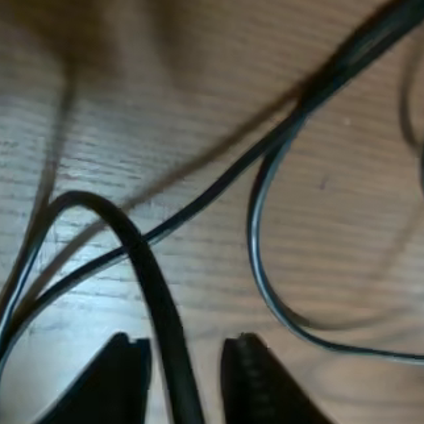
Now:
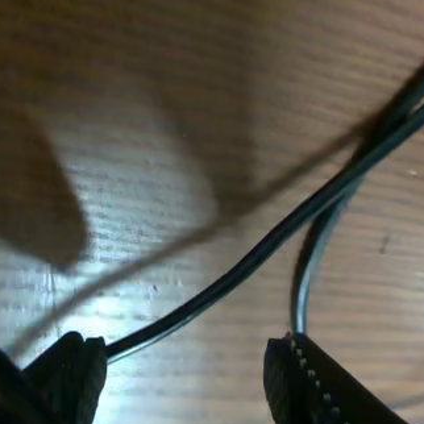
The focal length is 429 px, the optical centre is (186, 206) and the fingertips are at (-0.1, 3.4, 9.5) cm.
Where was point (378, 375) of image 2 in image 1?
[322, 298]
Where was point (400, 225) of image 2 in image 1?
[337, 167]
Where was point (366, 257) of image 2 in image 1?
[308, 193]
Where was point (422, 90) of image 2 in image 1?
[351, 53]
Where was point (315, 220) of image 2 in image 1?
[266, 156]
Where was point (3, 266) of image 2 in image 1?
[13, 180]
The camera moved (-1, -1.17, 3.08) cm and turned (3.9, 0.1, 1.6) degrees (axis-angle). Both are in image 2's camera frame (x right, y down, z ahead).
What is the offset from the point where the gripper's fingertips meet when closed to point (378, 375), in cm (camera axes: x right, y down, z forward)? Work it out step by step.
Same point in image 1: (322, 298)
Lens distortion: small
Without the rotation = (322, 298) rotated by (-3.9, -0.1, -1.6) degrees = (326, 325)
Disparity in x = 326 - 378 = -52 px
Pixels from centre = 326 - 186 = 140 px
Depth = (focal length · move right - pixels from centre · move ahead) / disparity = (429 · (-1) - 140 · 3.08) / (-52) = (-429 - 431.2) / (-52) = -860.2 / (-52) = 16.5 cm
Right of the camera ≈ 7.5 cm
Down from the camera ≈ 6.6 cm
Offset = (right, down, depth) - fingertips = (7.5, 6.6, 16.5) - (-0.1, 3.4, 9.5) = (7.6, 3.2, 7.0) cm
Is that point where the fingertips would close? no
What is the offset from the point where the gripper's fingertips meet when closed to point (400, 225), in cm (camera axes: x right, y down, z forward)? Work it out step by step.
Same point in image 1: (337, 167)
Lens distortion: small
Without the rotation = (337, 167) rotated by (-3.9, -0.1, -1.6) degrees = (335, 192)
Disparity in x = 335 - 400 = -65 px
Pixels from centre = 335 - 186 = 149 px
Depth = (focal length · move right - pixels from centre · move ahead) / disparity = (429 · (-1) - 149 · 3.08) / (-65) = (-429 - 458.92) / (-65) = -887.92 / (-65) = 13.7 cm
Right of the camera = (x - centre x) · depth / focal length = (400 - 186) · 13.7 / 429 = 6.8 cm
Down from the camera = (y - centre y) · depth / focal length = (225 - 206) · 13.7 / 429 = 0.6 cm
Offset = (right, down, depth) - fingertips = (6.8, 0.6, 13.7) - (-0.1, 3.4, 9.5) = (6.9, -2.8, 4.2) cm
Is that point where the fingertips would close? no
